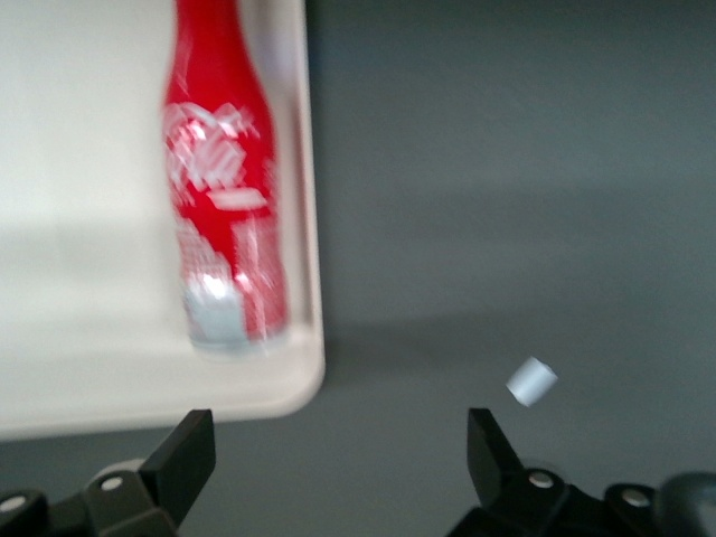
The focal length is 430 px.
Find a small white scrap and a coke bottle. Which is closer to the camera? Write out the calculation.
Small white scrap: pixel (535, 377), depth ≈ 29.4 cm
Coke bottle: pixel (217, 128), depth ≈ 18.8 cm
Depths: 18.8 < 29.4
Closer to the camera: coke bottle
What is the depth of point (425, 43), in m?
0.236
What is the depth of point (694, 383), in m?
0.314
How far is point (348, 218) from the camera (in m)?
0.253
